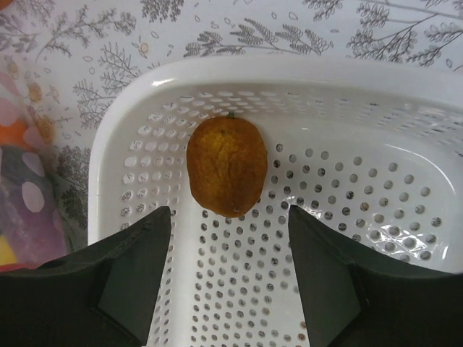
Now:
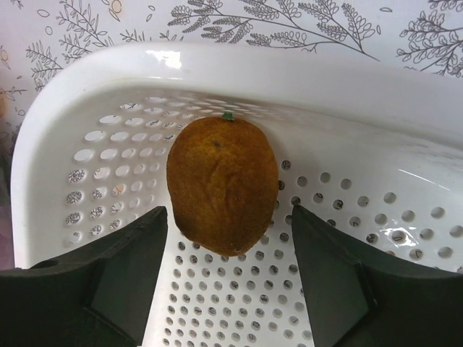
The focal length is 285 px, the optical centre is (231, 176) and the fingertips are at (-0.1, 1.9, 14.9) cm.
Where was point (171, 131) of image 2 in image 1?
[191, 130]
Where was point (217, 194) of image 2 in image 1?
[222, 167]
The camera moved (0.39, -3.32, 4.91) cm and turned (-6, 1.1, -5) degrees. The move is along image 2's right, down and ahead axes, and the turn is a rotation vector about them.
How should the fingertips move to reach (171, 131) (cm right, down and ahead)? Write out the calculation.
In image 1: (191, 130)
Lens distortion: small
With the camera's turn undone = (191, 130) rotated by (6, -1.1, 5) degrees = (190, 95)
Shift in y = 95 - 131 = -36 px
Pixels from centre = 95 - 176 = -81 px
Depth = (focal length * move down - pixels from centre * move ahead) / shift = (285 * (-3.32) - (-81) * 4.91) / (-36) = (-946.2 - (-397.71)) / (-36) = -548.49 / (-36) = 15.2 cm
Right of the camera = (x - centre x) * depth / focal length = (171 - 231) * 15.2 / 285 = -3.2 cm
Down from the camera = (y - centre y) * depth / focal length = (131 - 176) * 15.2 / 285 = -2.4 cm
Offset = (right, down, depth) - fingertips = (-3.2, -2.4, 15.2) - (-0.1, 1.9, 14.9) = (-3.1, -4.3, 0.3) cm
Between the fingers? no
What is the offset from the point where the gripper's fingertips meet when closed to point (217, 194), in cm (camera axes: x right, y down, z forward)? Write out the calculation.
In image 1: (222, 167)
Lens distortion: small
With the camera's turn undone = (222, 167) rotated by (6, -1.1, 5) degrees = (219, 136)
Shift in y = 136 - 194 = -58 px
Pixels from centre = 136 - 176 = -40 px
Depth = (focal length * move down - pixels from centre * move ahead) / shift = (285 * (-3.32) - (-40) * 4.91) / (-58) = (-946.2 - (-196.4)) / (-58) = -749.8 / (-58) = 12.9 cm
Right of the camera = (x - centre x) * depth / focal length = (217 - 231) * 12.9 / 285 = -0.6 cm
Down from the camera = (y - centre y) * depth / focal length = (194 - 176) * 12.9 / 285 = 0.8 cm
Offset = (right, down, depth) - fingertips = (-0.6, 0.8, 12.9) - (-0.1, 1.9, 14.9) = (-0.5, -1.1, -2.0) cm
Between the fingers? no
